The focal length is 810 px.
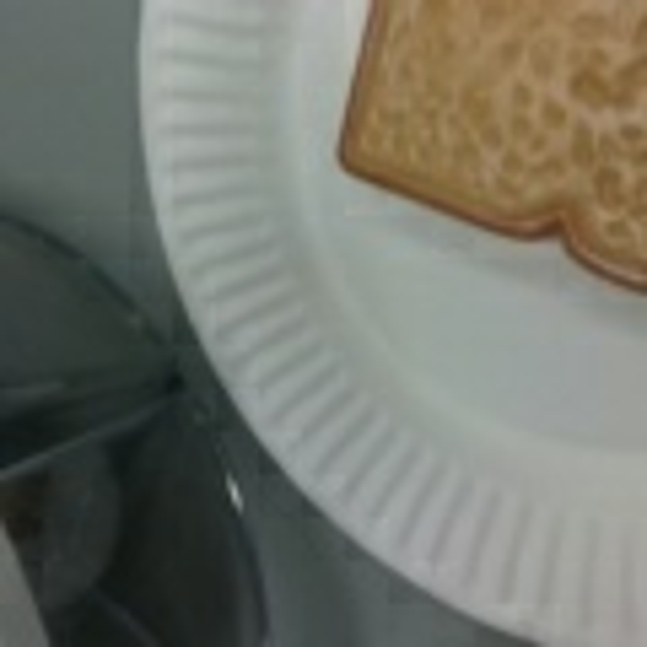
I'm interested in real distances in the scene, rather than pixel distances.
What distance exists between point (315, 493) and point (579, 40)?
121 mm

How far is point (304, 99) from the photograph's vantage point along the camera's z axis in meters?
0.204

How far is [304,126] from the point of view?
20.6 centimetres

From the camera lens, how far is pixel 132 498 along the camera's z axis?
0.273m

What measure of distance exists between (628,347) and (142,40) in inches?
5.47

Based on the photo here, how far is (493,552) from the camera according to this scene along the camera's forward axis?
0.188 meters

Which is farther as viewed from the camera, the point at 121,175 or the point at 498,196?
the point at 121,175

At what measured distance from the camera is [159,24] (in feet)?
0.670

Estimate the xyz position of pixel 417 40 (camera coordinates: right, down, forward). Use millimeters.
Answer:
(14, -62, 165)

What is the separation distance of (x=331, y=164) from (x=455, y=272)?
0.142 feet

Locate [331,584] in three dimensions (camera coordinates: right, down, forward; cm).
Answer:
(-0.5, 6.9, 24.0)

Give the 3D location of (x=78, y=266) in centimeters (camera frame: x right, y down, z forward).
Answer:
(-9.0, -2.7, 27.2)

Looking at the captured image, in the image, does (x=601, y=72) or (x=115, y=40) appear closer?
(x=601, y=72)

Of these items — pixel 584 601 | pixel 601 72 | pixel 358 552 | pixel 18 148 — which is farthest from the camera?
pixel 18 148

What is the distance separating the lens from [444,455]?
0.197 meters

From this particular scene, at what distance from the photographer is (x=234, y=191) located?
0.212 m

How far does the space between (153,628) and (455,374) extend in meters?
0.150

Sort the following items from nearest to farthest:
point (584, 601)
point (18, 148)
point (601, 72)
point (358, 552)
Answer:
point (601, 72) → point (584, 601) → point (358, 552) → point (18, 148)

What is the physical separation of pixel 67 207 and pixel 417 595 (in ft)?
0.550

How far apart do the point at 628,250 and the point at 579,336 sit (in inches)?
1.19

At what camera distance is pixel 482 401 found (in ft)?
0.631

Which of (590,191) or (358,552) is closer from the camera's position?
(590,191)

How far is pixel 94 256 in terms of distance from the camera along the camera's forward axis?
0.893 feet
